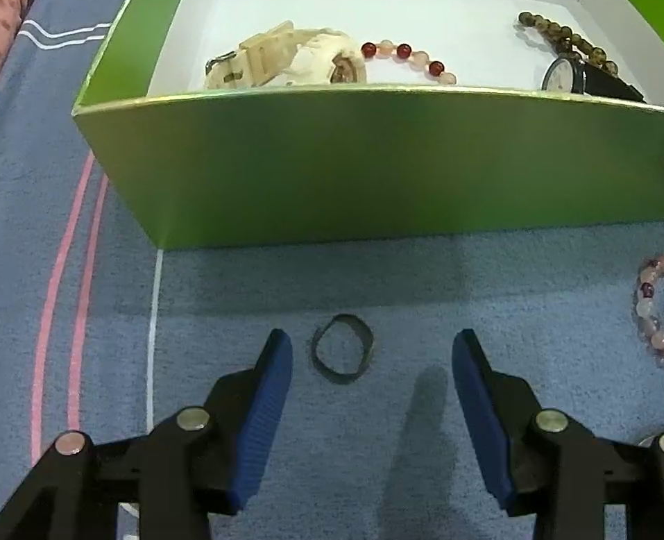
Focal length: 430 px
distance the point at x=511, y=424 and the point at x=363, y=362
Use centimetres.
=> 6.4
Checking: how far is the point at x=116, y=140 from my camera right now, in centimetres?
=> 9.3
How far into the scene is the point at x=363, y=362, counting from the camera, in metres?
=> 0.135
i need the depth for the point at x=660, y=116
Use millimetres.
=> 93
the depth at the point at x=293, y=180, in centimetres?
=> 11.6
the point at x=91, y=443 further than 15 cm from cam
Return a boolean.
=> false
